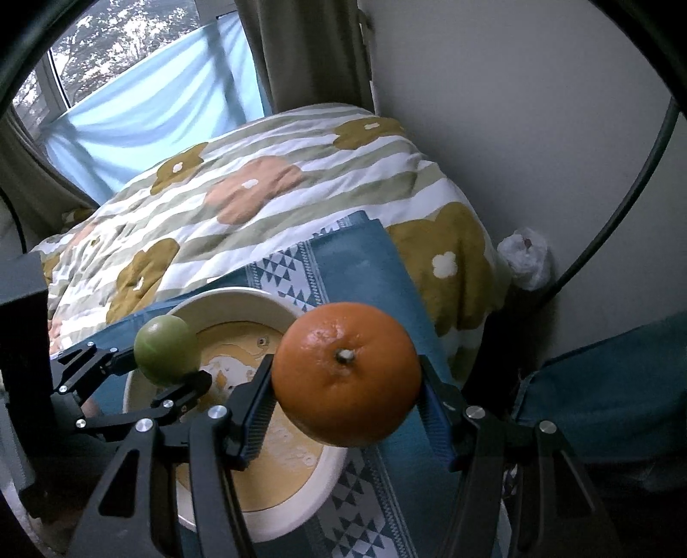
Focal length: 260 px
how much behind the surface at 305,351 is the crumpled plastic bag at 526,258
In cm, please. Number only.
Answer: 43
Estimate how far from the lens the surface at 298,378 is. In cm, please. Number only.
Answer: 9
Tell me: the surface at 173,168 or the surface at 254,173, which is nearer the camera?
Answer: surface at 254,173
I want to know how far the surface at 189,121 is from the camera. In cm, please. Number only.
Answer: 97
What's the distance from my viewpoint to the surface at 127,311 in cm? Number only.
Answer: 49
